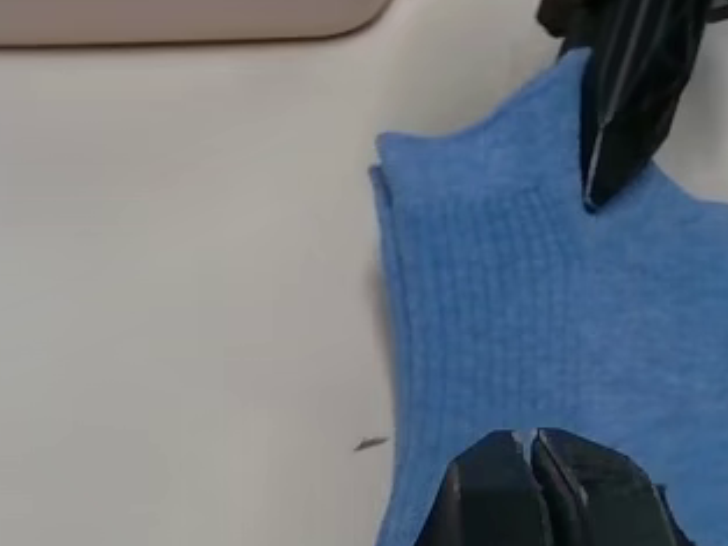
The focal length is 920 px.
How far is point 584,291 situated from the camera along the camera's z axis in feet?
0.672

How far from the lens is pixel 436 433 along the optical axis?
0.187m

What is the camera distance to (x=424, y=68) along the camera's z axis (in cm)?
35.3

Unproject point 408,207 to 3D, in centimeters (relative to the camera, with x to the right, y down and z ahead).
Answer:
(1.1, -1.6, 22.8)

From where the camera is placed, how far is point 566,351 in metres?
0.193

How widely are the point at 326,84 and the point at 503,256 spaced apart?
16.1 centimetres

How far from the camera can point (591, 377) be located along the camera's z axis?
187 mm

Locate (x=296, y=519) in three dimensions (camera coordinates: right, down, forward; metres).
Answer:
(-0.014, 0.051, 0.190)

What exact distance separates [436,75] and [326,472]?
189mm

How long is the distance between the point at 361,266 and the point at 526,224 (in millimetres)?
51

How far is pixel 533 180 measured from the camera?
9.09 inches

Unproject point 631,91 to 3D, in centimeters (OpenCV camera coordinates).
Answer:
(6.6, -4.5, 22.9)

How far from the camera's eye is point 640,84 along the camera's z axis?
230 millimetres

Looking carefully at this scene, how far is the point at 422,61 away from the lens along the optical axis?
1.171 feet

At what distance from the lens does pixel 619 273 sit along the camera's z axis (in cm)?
21.0

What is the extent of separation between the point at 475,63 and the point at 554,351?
7.18 inches
